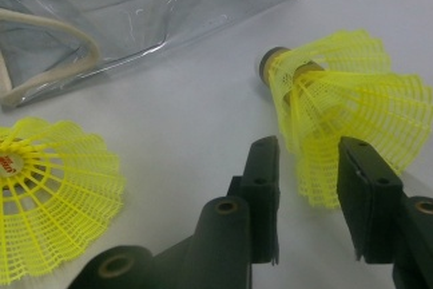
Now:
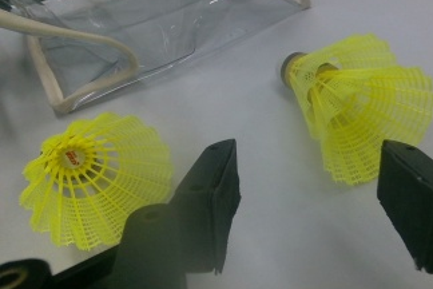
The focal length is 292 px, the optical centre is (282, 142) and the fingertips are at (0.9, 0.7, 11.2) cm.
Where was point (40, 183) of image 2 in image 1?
out of view
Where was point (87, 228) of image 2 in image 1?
[12, 254]
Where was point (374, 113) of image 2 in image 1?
[363, 122]
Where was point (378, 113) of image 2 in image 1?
[368, 122]
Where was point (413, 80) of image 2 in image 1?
[410, 89]
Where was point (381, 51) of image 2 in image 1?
[374, 50]
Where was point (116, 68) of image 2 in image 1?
[77, 57]
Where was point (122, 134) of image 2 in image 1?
[62, 140]
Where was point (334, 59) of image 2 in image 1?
[320, 57]
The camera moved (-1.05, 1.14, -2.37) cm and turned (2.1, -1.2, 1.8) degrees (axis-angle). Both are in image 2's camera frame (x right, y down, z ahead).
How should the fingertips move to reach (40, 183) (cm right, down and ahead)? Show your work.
Match in image 1: out of view, so can't triangulate
Estimated depth ≈ 12.6 cm
Right of the camera ≈ -10.6 cm
Down from the camera ≈ 1.8 cm
From the fingertips = (right, down, depth) - fingertips = (-10.6, 1.8, 12.6) - (0.9, 0.7, 11.2) = (-11.5, 1.1, 1.4) cm
Between the fingers? no
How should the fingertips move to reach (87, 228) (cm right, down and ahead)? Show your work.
Match in image 1: (12, 254)
Lens distortion: small
Corrected for the turn = (12, 254) rotated by (-2.1, 1.2, -1.8) degrees = (23, 273)
Disparity in x = 23 - 87 = -64 px
Pixels from centre = 23 - 282 = -259 px
Depth = (focal length × move right - pixels from centre × move ahead) / disparity = (292 × (-1.05) - (-259) × (-2.37)) / (-64) = (-306.6 - 613.83) / (-64) = -920.43 / (-64) = 14.4 cm
Right of the camera ≈ -9.8 cm
Down from the camera ≈ 4.3 cm
From the fingertips = (right, down, depth) - fingertips = (-9.8, 4.3, 14.4) - (0.9, 0.7, 11.2) = (-10.7, 3.6, 3.2) cm
Between the fingers? no
